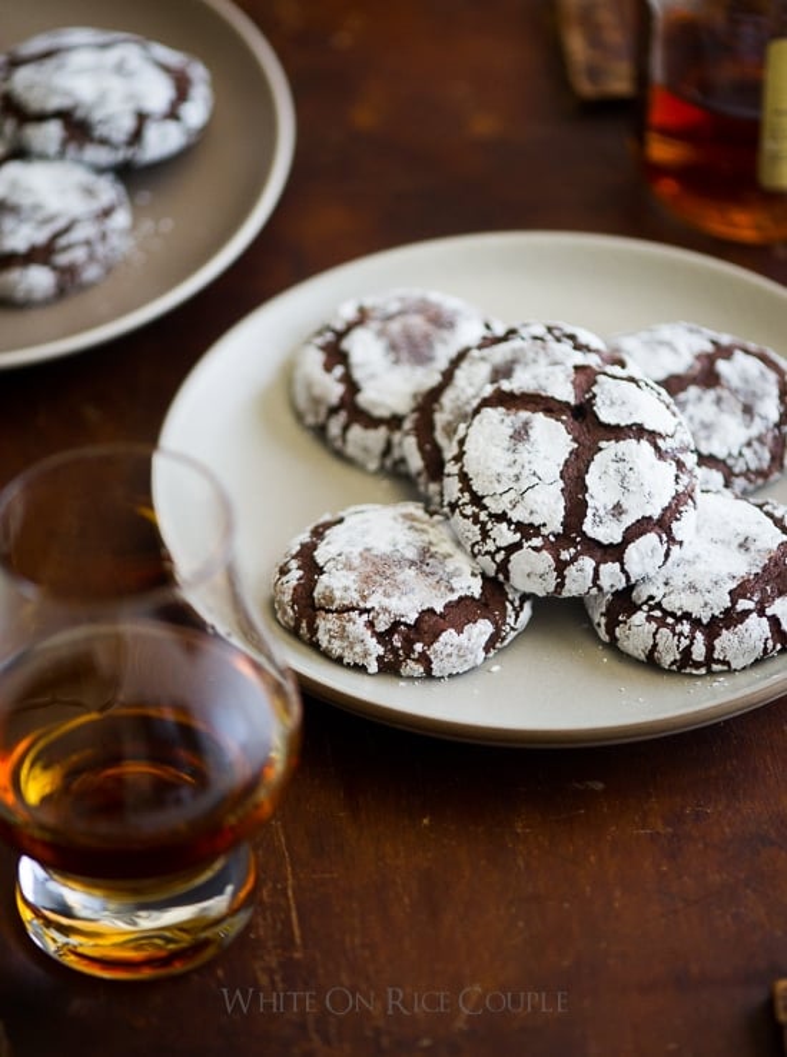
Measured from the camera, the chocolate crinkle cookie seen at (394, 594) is 467 millimetres away.
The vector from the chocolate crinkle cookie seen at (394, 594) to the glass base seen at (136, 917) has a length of 92 millimetres.
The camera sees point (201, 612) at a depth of 392 millimetres.
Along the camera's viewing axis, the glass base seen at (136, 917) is 429 millimetres out.
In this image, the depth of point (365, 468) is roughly 535 millimetres.
